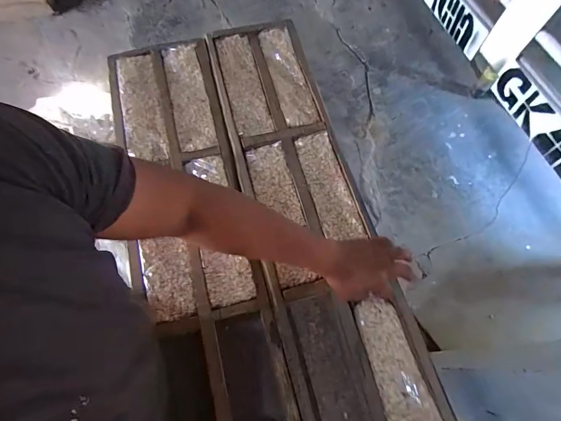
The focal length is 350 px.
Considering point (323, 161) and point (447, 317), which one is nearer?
point (323, 161)

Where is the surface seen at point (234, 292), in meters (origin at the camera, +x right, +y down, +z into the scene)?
(-0.080, 0.143, 0.604)

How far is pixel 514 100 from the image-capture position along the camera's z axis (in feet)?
5.287

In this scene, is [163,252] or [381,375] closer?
[381,375]

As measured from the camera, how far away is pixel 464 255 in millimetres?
1592

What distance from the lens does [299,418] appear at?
1.751 feet

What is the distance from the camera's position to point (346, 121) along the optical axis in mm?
1969

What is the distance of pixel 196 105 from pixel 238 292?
0.429 m

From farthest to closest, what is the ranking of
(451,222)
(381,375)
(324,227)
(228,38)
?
(451,222), (228,38), (324,227), (381,375)

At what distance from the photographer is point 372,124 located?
6.298 ft

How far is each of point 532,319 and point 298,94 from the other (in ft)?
4.348

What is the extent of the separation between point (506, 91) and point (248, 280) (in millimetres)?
1661

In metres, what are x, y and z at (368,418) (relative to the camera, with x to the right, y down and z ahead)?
(0.139, 0.328, 0.546)

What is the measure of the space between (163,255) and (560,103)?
161.9cm

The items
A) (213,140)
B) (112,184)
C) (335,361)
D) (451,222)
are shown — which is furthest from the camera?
(451,222)

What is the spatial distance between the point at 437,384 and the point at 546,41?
61.73 inches

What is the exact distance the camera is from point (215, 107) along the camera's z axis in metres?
0.770

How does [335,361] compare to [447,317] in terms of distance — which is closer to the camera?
[335,361]

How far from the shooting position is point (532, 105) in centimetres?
151.7

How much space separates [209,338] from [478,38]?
6.352ft

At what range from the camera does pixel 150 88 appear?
80.0 centimetres

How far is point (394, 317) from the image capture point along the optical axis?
58.5 centimetres

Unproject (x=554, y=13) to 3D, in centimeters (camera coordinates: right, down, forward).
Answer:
(105.8, -76.0, 133.8)
